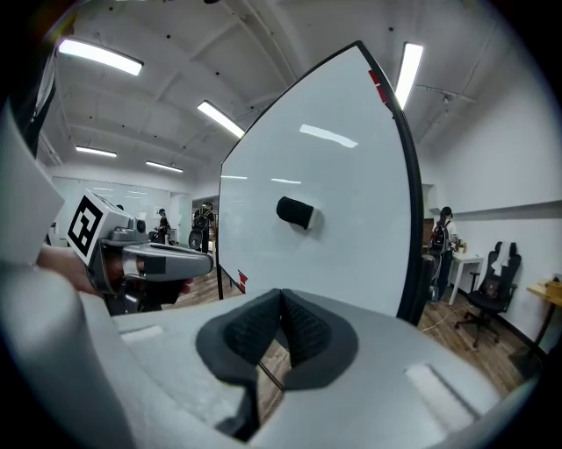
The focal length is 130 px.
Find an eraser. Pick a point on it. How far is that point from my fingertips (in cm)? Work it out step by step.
Where the fingertips would meet: pixel (273, 285), depth ≈ 10.7 cm
Eraser: pixel (294, 210), depth ≈ 31.4 cm
Ahead = object depth - fingertip depth = 31.4 - 10.7 = 20.7 cm
Right of the fingertips ≈ 3.8 cm
Down from the fingertips ≈ -8.4 cm
Straight-line distance = sqrt(ahead^2 + right^2 + down^2) = sqrt(20.7^2 + 3.8^2 + (-8.4)^2) = 22.7 cm
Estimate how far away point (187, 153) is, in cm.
412.9
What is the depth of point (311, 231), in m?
0.319
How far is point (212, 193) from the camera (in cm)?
483.5
